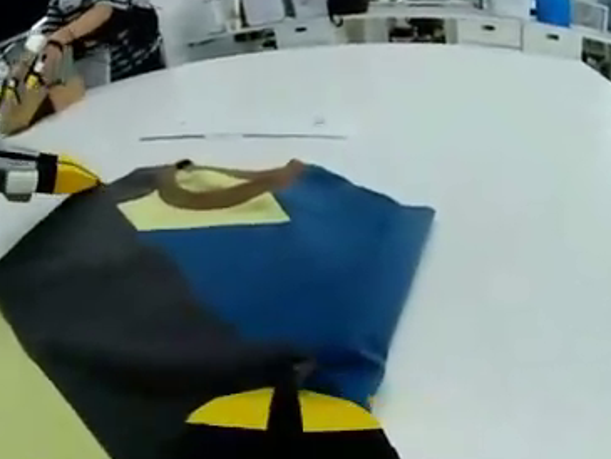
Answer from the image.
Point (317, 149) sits 12.8 in from the camera.
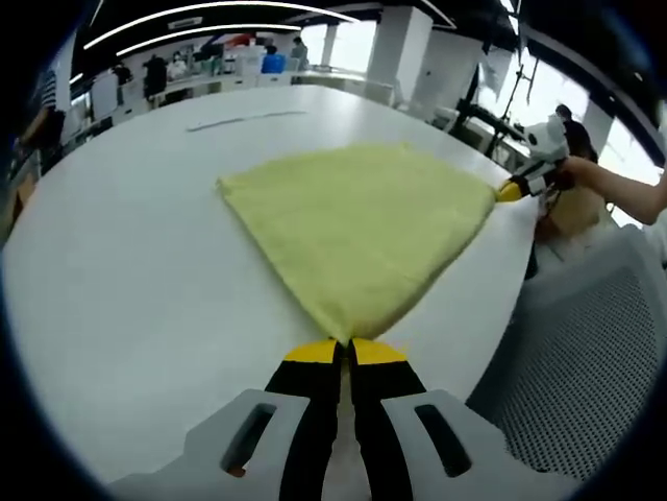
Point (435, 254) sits 7.6 in from the camera.
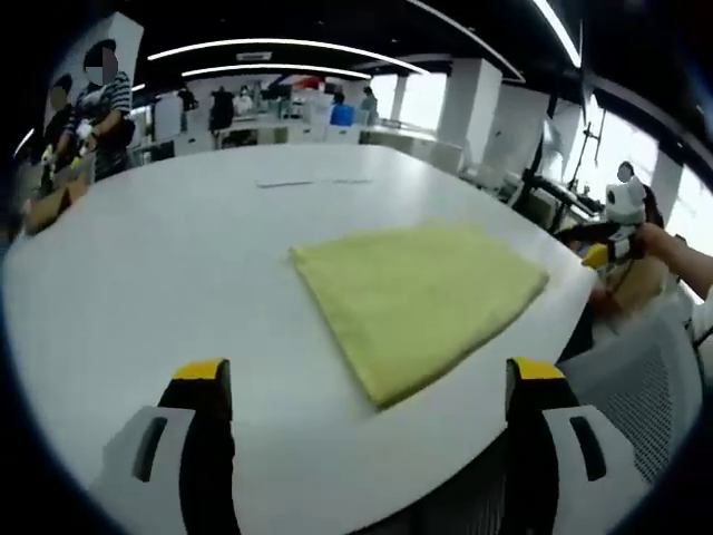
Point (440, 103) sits 160.4 in from the camera.
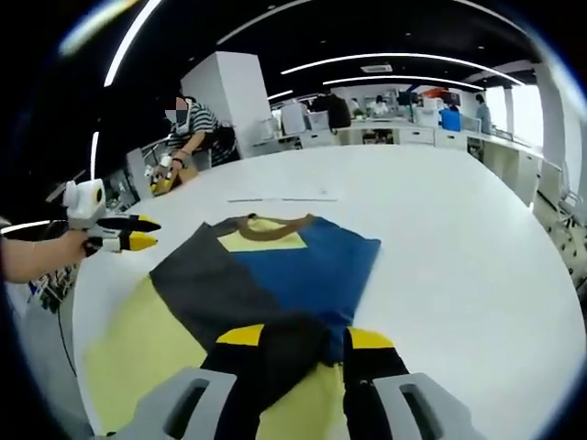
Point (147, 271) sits 11.2 in from the camera.
